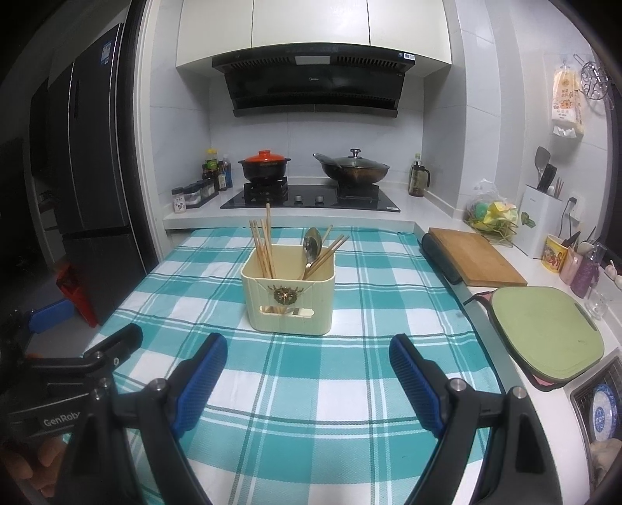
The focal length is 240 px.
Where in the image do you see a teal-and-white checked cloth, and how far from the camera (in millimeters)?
(311, 388), 340 millimeters

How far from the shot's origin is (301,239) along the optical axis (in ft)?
2.60

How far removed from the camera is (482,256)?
1.773 ft

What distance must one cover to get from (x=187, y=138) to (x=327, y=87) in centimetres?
74.4

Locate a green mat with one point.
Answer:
(544, 330)

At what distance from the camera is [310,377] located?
14.10 inches

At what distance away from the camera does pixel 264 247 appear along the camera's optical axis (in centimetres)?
48.6

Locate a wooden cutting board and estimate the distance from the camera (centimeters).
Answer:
(478, 256), 53.7 centimeters

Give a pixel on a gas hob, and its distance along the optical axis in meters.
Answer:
[311, 200], 1.010 meters

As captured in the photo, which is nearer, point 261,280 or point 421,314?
point 261,280

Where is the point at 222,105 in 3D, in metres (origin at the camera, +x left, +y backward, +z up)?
(0.500, -1.107, 0.964)

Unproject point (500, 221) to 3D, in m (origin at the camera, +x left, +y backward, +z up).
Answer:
(-0.705, -0.644, 0.173)

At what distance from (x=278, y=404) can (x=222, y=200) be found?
1.00 meters

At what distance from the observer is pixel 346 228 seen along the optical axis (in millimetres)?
848

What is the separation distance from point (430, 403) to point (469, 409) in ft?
0.06

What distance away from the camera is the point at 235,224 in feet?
2.88

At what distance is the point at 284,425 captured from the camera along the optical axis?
0.930 ft

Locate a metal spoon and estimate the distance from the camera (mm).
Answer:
[311, 248], 454 mm

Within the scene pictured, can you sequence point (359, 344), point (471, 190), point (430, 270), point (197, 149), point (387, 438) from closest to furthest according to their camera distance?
point (387, 438) < point (359, 344) < point (430, 270) < point (471, 190) < point (197, 149)

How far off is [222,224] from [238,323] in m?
0.54

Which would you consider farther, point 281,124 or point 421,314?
point 281,124

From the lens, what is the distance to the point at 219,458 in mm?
227
